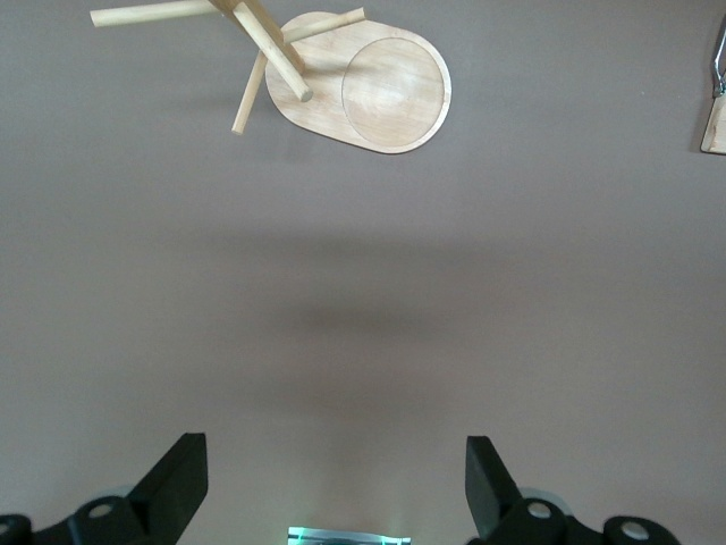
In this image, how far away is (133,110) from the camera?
52.4 centimetres

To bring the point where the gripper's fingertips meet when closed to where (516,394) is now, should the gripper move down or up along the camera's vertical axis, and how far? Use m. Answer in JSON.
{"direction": "down", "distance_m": 0.104}

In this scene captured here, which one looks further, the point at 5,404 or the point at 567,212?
the point at 5,404

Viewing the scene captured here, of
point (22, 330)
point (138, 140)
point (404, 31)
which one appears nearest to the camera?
point (404, 31)

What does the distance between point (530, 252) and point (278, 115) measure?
1.171 ft

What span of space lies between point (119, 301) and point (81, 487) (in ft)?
1.077

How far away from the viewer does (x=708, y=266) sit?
564 mm

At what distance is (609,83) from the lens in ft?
1.660

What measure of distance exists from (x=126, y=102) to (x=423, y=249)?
0.402 meters

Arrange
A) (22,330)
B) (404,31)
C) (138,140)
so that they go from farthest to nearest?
(22,330) → (138,140) → (404,31)

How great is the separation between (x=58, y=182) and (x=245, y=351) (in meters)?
0.319

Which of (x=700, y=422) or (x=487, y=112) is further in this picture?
(x=700, y=422)

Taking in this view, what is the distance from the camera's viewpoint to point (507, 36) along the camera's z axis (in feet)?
1.625

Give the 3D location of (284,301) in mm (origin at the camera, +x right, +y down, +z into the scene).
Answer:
(-110, 32, 589)

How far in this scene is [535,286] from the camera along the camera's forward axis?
0.576m

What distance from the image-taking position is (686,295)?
57.5 centimetres

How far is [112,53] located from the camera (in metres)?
0.507

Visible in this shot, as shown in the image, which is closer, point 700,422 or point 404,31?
point 404,31

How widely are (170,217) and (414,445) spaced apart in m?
0.465

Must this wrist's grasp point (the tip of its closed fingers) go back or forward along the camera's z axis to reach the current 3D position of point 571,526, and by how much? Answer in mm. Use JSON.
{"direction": "back", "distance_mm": 64}

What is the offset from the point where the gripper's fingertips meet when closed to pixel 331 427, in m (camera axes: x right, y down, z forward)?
(-0.041, 0.157, 0.478)

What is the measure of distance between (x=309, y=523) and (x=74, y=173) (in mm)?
608

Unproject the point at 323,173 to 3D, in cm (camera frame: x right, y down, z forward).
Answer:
(-5.3, -12.8, 54.2)

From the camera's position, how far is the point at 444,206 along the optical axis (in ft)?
1.802

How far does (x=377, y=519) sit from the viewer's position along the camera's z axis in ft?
2.256

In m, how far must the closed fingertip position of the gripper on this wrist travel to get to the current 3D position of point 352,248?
0.415

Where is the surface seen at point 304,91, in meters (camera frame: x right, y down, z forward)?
(-0.038, -0.113, 0.267)
